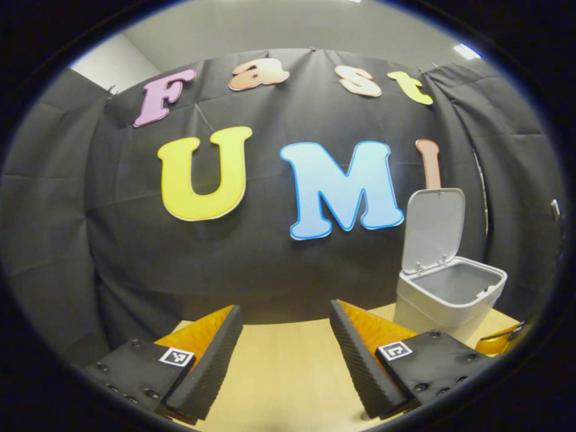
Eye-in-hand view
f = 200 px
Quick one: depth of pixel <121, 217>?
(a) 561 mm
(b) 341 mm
a
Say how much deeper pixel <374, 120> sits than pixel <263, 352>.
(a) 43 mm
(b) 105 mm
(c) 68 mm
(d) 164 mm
d
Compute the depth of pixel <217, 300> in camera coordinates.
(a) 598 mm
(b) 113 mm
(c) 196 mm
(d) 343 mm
a
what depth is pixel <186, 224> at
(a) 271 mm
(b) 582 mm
b
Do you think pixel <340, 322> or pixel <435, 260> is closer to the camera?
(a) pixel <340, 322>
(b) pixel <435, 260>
a
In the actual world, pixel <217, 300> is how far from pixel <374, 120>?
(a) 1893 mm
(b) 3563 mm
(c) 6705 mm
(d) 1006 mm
d
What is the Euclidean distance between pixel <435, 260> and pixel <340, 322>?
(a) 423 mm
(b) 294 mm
a
